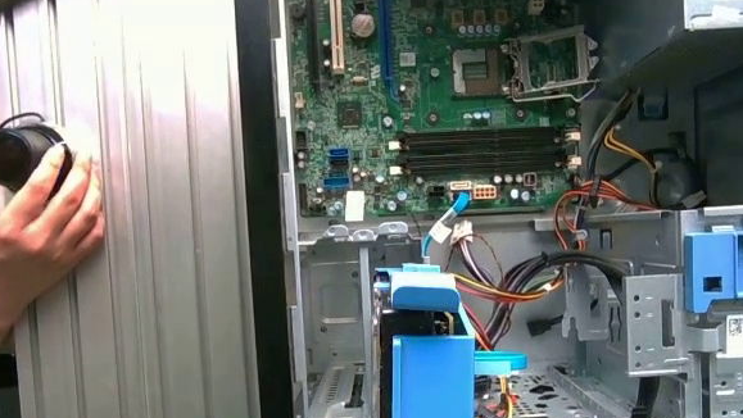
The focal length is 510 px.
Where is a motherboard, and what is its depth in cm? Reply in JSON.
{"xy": [443, 62], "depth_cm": 43.2}
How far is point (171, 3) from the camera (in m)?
0.453
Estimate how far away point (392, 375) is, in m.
0.127
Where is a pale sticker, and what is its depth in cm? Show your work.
Position in the image: (735, 322)
Edge pixels: (734, 316), (734, 357)
Size in the image = 357 - 316 = 41 px
Actual size ≈ 2.5 cm
Distance from the camera = focal length · actual size / size in the image = 510 · 2.5 / 41 = 31.1 cm
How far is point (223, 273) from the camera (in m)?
0.462
